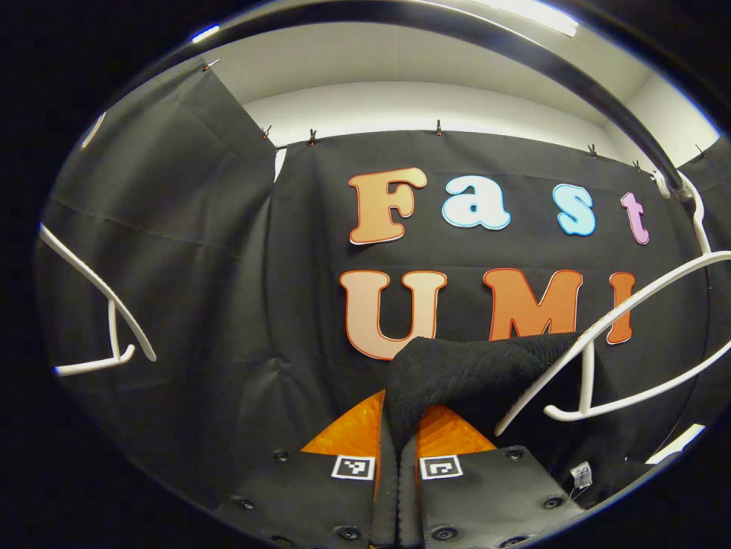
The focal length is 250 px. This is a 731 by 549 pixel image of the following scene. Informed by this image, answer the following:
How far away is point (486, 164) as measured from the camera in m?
0.780

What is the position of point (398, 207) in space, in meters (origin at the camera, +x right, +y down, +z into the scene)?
(0.112, -0.270, 0.821)

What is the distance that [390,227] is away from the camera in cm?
81.9

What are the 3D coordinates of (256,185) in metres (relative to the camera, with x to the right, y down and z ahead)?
(-0.438, -0.391, 0.837)

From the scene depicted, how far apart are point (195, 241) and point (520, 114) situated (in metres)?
1.573

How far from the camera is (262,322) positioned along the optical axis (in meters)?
0.800

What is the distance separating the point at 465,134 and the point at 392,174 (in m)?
0.409

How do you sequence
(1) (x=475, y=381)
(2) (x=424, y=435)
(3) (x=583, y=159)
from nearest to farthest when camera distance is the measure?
1. (2) (x=424, y=435)
2. (1) (x=475, y=381)
3. (3) (x=583, y=159)

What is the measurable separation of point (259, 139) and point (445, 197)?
83.0 cm

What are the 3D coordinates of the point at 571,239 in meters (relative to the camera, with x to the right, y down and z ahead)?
(0.737, -0.153, 0.642)

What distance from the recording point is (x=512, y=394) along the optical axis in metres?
0.121

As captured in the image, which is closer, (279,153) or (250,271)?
(250,271)

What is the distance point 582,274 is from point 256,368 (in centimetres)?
120.1

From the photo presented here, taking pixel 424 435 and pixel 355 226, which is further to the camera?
pixel 355 226

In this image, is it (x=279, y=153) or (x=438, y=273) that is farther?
(x=279, y=153)

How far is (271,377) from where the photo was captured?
0.755m

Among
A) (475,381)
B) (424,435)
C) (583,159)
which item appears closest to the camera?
(424,435)

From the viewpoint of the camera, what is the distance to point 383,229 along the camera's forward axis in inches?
32.41

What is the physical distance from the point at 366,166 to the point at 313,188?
0.775 feet

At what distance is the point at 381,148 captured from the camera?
2.909ft

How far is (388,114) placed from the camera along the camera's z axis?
97.8cm

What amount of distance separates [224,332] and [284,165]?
825 millimetres

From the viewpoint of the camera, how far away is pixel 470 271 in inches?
28.71
